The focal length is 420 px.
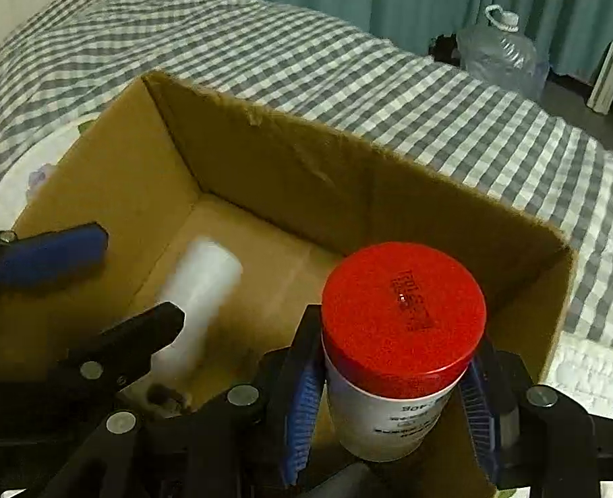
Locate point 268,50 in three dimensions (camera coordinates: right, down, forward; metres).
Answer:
(-0.047, -0.205, 0.402)

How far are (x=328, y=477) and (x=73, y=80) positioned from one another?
41.2 centimetres

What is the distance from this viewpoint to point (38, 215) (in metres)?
0.167

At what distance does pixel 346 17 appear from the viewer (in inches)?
50.33

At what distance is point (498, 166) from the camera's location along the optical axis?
0.271 meters

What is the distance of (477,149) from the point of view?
0.282 m

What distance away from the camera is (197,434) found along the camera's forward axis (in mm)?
73

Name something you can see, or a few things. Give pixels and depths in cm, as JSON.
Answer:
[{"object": "red lid", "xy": [401, 350], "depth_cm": 8.1}]

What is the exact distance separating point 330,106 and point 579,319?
0.831 ft

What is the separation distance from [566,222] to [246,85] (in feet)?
0.959

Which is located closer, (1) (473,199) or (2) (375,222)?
(1) (473,199)

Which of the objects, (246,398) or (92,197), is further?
(92,197)

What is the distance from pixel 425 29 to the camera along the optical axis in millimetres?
1610

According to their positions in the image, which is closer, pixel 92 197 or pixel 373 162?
pixel 373 162

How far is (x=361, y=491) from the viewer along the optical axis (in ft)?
0.541

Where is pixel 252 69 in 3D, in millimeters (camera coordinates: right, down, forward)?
(-57, -170, 373)

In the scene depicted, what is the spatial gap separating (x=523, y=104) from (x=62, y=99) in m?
0.441

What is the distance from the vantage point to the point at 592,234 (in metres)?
0.232
